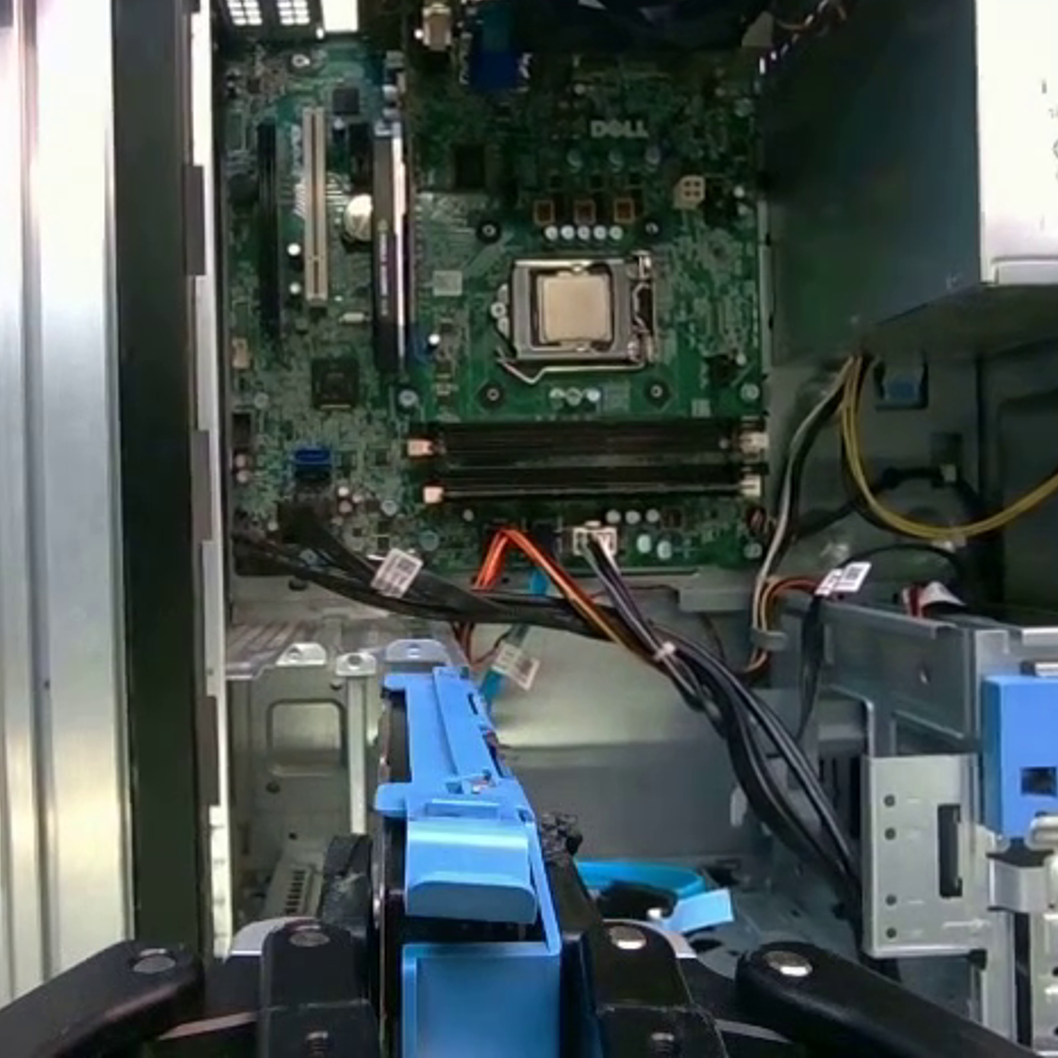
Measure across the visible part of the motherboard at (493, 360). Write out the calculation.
True size ≈ 21.0 cm
Endpoints: (493, 55), (493, 529)
Size in the image = 529 - 55 = 474 px
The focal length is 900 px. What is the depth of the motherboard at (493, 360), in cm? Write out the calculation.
Depth = focal length · true size / size in the image = 900 · 21.0 / 474 = 39.9 cm
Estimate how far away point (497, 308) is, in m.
0.405
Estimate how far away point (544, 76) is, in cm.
40.8
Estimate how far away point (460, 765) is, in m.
0.164
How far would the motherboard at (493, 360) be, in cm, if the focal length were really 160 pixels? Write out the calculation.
Depth = focal length · true size / size in the image = 160 · 21.0 / 474 = 7.1 cm
